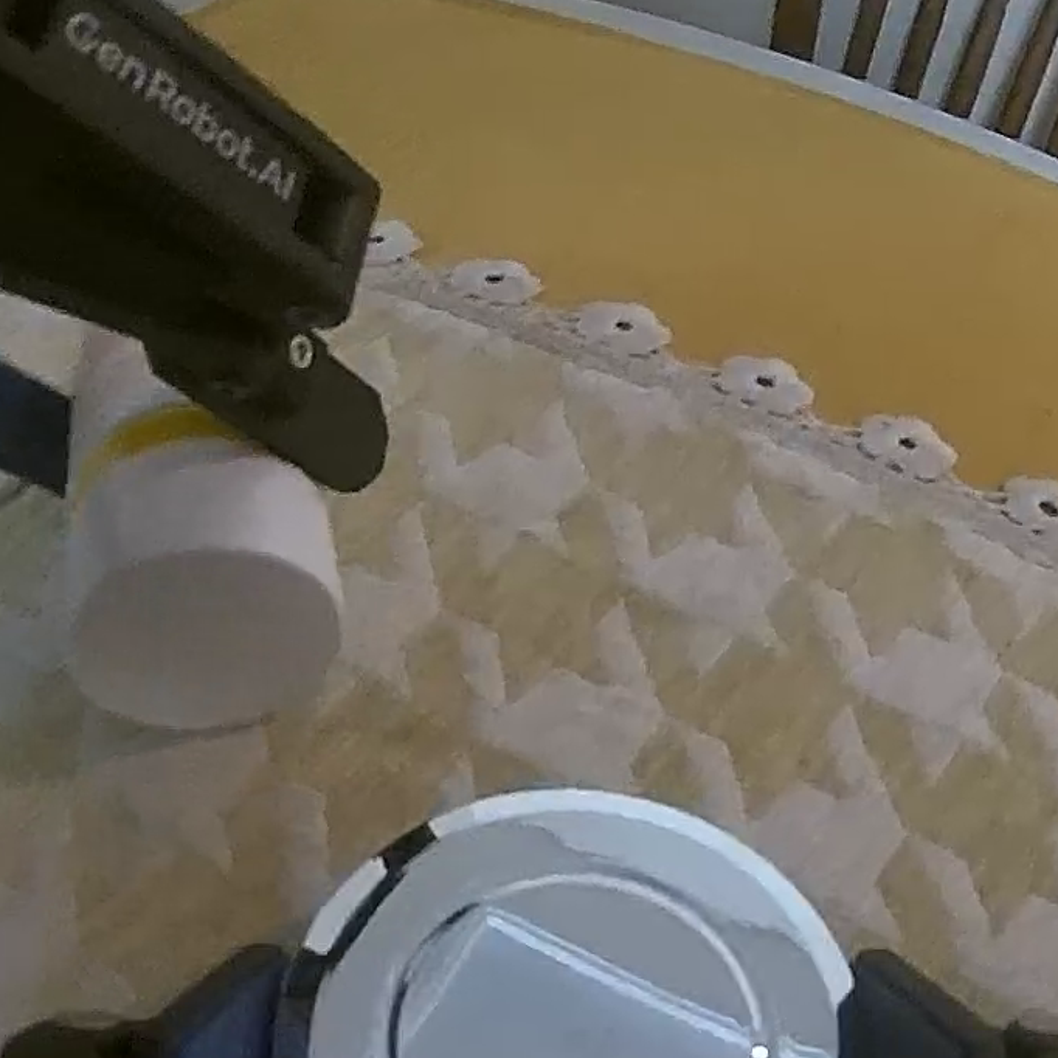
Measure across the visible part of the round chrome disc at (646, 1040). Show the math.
Real size: about 6.2 cm
Edge pixels: (275, 1040), (847, 1040)
Size in the image = 847 - 275 = 572 px
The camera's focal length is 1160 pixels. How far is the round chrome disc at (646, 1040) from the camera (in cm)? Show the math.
Depth = focal length * real size / size in the image = 1160 * 6.2 / 572 = 12.6 cm
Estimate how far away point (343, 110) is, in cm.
32.2
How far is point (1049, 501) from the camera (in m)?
0.237
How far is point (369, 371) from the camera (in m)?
0.244
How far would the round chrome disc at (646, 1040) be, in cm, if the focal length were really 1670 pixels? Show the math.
Depth = focal length * real size / size in the image = 1670 * 6.2 / 572 = 18.1 cm
